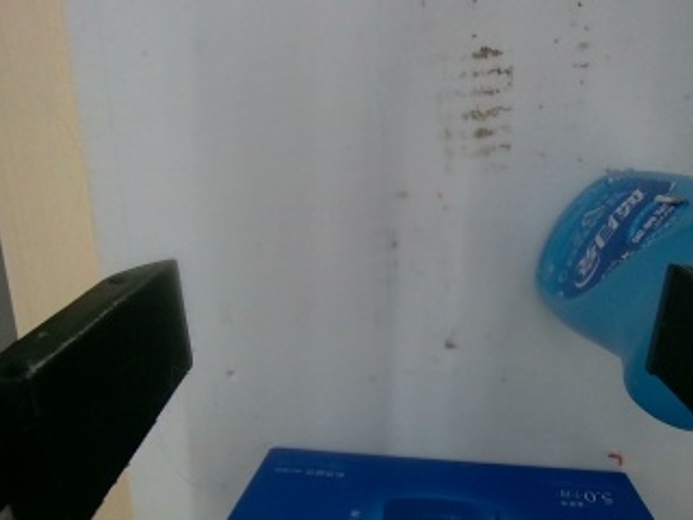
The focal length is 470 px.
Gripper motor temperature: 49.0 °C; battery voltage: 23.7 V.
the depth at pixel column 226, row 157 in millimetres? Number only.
308
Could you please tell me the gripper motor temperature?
49.0 °C.
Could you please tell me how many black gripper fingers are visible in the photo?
There are two black gripper fingers visible, one at each side.
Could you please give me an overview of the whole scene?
The camera looks onto a stained whitish surface, with a dark gripper finger on either side of the view. A blue bottle-like container with a darker blue label lies at the right, and part of a blue box with pale printing shows at the bottom. A pale wood-coloured strip runs down the left side.
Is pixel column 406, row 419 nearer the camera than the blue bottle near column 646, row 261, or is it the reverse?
blue bottle near column 646, row 261
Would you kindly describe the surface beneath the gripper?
It is a whitish, smooth surface with some brown marks and specks, and a pale wood-coloured strip along the left.
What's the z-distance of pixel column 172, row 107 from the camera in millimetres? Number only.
308
